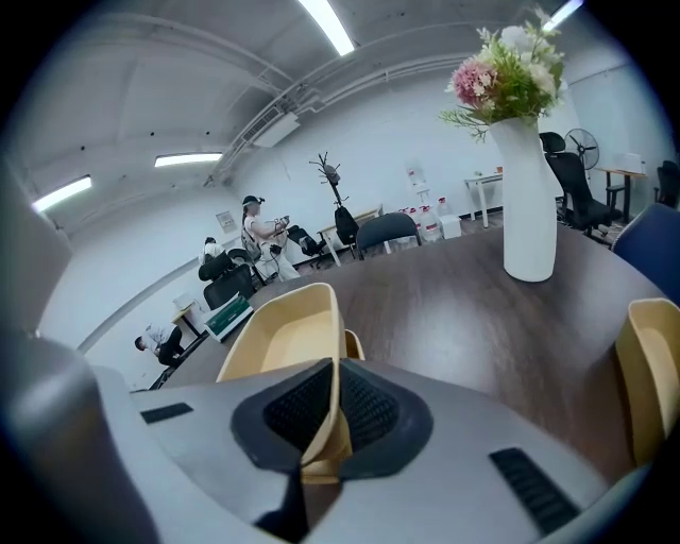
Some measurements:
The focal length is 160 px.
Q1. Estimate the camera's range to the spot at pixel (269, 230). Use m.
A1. 1.705 m

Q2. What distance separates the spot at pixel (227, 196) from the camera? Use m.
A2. 3.324 m

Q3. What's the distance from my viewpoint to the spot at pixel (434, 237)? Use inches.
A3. 86.4 in

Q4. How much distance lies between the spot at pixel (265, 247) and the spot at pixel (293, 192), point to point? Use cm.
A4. 207.0 cm

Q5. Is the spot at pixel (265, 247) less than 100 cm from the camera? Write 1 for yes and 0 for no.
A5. 0

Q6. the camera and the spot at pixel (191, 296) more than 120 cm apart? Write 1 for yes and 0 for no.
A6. 1

